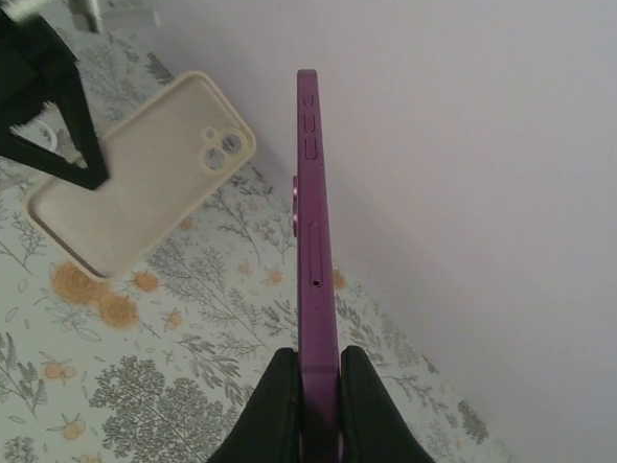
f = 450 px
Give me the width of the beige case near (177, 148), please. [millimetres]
76 mm
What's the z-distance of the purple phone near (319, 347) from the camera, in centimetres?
8.6 cm
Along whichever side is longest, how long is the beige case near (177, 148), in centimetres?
15.1 cm
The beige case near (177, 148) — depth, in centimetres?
32.0 cm
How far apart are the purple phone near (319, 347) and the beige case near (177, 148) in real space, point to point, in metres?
0.264 m
